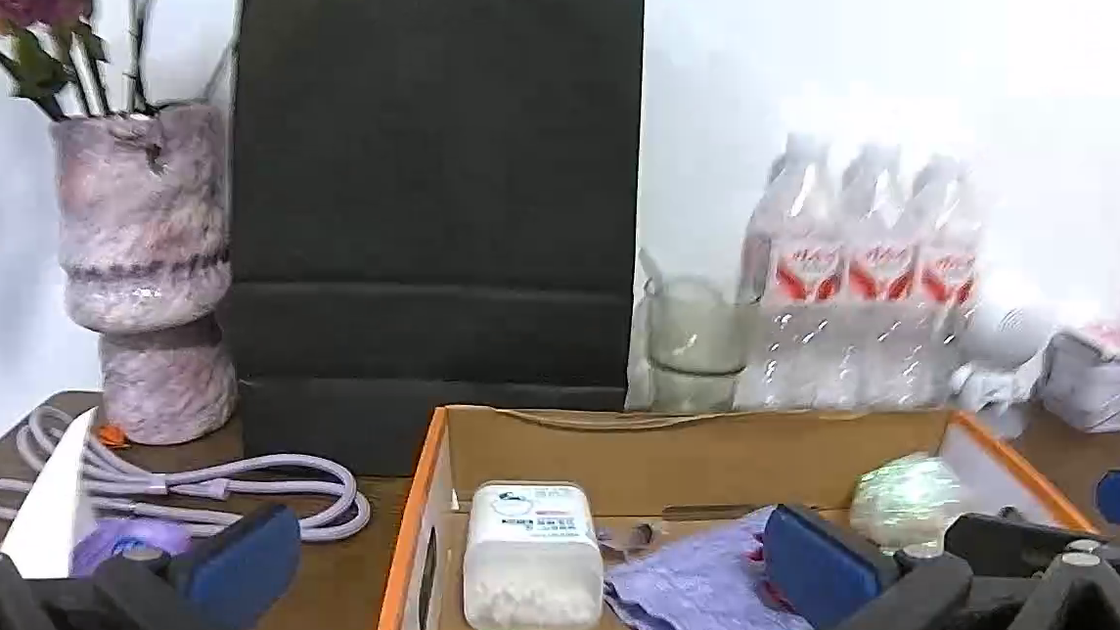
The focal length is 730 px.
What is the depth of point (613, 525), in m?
0.41
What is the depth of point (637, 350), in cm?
55.2
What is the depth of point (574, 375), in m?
0.46
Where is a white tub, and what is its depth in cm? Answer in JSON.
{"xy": [533, 556], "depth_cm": 32.5}
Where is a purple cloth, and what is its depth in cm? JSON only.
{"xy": [694, 590], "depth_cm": 33.9}
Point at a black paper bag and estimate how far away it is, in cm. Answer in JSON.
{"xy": [440, 203], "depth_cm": 42.5}
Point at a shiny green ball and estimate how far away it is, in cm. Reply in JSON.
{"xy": [910, 502], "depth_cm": 35.3}
